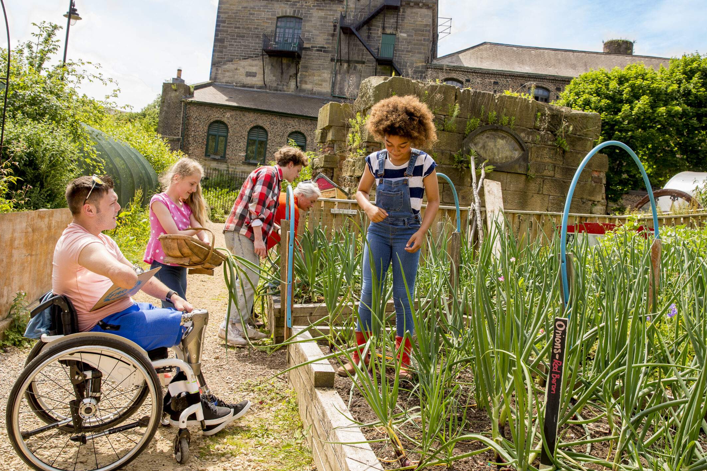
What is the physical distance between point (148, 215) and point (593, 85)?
65.6ft

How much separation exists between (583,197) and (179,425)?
699 centimetres

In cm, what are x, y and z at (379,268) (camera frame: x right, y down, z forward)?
(15, 18, 276)

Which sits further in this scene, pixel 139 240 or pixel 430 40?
pixel 430 40

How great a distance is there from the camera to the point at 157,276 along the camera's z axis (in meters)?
3.40

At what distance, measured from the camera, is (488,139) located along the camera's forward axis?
7089mm

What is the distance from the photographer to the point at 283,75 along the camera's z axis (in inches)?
1125

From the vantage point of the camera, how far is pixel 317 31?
28344 mm

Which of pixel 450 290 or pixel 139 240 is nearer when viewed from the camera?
pixel 450 290

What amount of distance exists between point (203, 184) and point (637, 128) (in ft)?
64.0

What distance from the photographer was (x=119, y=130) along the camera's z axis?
42.0ft

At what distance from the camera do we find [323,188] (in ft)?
24.2

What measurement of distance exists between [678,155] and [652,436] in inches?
954

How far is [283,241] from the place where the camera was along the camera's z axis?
3.31 meters

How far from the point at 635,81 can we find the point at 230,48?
2122 cm

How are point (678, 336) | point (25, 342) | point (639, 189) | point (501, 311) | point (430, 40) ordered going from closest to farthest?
point (501, 311) < point (678, 336) < point (25, 342) < point (639, 189) < point (430, 40)

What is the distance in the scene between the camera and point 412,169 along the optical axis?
277 centimetres

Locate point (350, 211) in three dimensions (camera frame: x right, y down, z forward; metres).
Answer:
(-0.03, -0.23, 4.79)

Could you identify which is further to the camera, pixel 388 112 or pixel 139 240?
pixel 139 240

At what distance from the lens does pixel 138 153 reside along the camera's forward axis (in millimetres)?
12414

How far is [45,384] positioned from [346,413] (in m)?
1.87

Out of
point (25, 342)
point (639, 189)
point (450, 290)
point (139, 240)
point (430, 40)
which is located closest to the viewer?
point (450, 290)

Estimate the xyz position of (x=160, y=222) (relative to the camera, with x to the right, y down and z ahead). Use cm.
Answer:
(-123, -8, 317)
